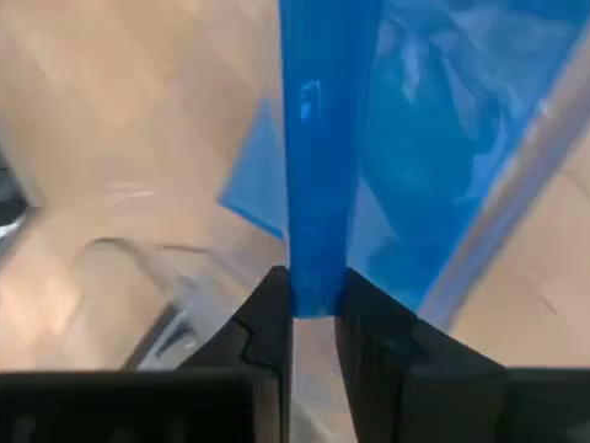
What depth would a depth sensor at the camera report for the spot at (32,69)? Report lengths in centimeters.
38.0cm.
what depth is the spot at (407,129) at
Report lengths in centimeters.
21.1cm.
I want to know how far the spot at (466,33) is from the camera. Report lengths in centimeters.
20.5cm.
farther from camera: the spot at (60,86) or the spot at (283,262)?
The spot at (60,86).
What's the camera's distance to the spot at (435,38)? Report lengths in centimeters.
20.8cm.
the depth at the spot at (110,145)? Report lengths in centimeters.
33.3cm.
